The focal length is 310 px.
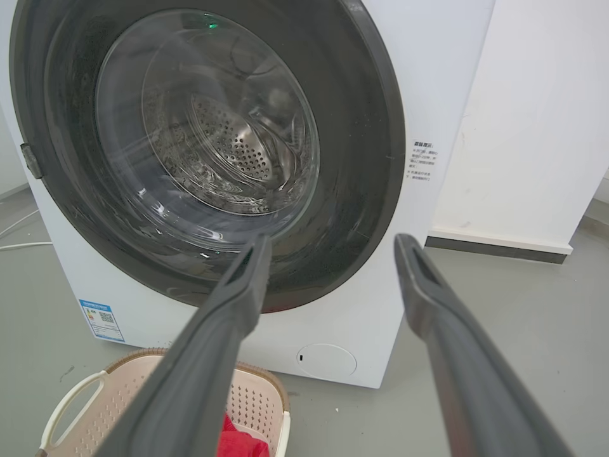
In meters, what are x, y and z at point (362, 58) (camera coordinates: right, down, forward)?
(0.056, -0.164, 0.296)

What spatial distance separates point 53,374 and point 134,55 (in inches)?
25.79

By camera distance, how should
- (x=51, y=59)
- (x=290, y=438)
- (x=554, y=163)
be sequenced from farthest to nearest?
(x=554, y=163) → (x=290, y=438) → (x=51, y=59)

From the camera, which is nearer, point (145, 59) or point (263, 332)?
point (145, 59)

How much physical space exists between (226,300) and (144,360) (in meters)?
0.551

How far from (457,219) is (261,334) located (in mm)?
775

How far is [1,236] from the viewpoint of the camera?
107.4 centimetres

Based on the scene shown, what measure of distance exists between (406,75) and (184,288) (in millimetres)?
443

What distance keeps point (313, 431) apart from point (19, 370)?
0.617 metres

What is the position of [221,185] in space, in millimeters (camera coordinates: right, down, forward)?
(-130, -69, 501)

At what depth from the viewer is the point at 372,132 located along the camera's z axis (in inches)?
12.93

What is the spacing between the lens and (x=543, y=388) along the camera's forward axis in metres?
0.637

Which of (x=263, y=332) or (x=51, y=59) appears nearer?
(x=51, y=59)

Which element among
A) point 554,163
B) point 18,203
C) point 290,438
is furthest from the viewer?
point 18,203

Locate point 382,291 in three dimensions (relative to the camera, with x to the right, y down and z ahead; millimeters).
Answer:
(122, 98, 484)

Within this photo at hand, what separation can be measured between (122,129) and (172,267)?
0.704 feet

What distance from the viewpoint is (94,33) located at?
0.363m

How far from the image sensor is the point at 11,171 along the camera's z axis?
1183 mm

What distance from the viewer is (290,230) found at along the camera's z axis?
1.472 feet

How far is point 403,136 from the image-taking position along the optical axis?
320 mm

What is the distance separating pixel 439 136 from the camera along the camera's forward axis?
35.2 centimetres

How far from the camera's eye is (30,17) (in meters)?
0.351
